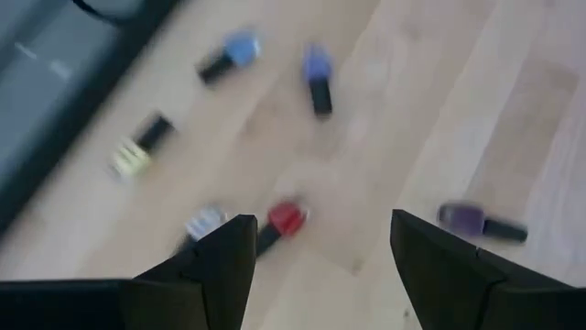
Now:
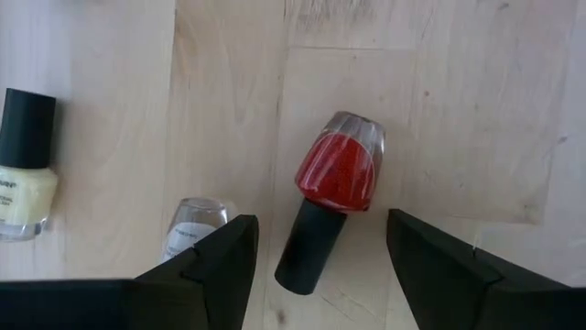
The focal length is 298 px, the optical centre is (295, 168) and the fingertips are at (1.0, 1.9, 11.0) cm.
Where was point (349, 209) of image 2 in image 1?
[283, 233]
